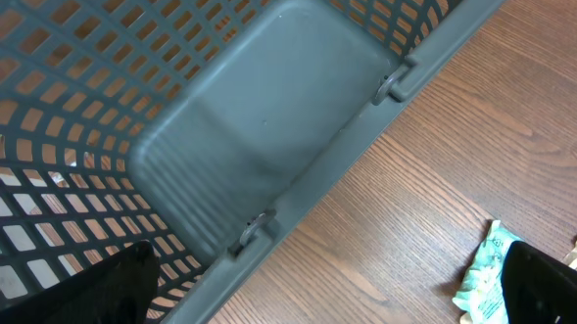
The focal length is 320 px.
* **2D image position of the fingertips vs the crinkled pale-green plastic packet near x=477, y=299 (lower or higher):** higher
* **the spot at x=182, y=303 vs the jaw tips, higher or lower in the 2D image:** lower
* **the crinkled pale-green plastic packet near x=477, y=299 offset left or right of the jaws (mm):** 177 right
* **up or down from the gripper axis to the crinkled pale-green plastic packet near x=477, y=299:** down
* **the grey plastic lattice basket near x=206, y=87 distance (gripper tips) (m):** 0.404
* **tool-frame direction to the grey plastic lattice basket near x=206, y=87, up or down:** down
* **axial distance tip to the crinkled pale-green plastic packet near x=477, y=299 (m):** 0.166
